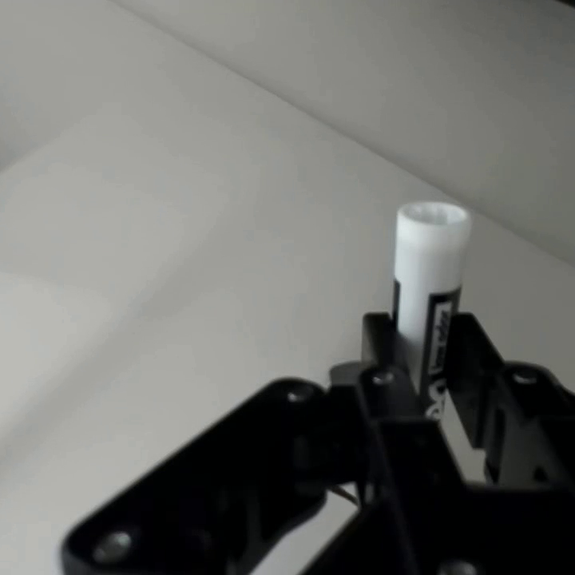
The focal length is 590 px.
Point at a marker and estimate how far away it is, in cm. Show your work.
Pixel: (432, 222)
Endpoints: (394, 304), (454, 313)
Span in the image = sqrt((454 - 394)^2 + (313 - 304)^2) = 61 px
Actual span: about 1.5 cm
Depth = focal length * actual span / span in the image = 590 * 1.5 / 61 = 14.5 cm
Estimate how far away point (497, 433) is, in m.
0.12
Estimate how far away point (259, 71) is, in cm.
44.1
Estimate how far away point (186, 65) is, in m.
0.42
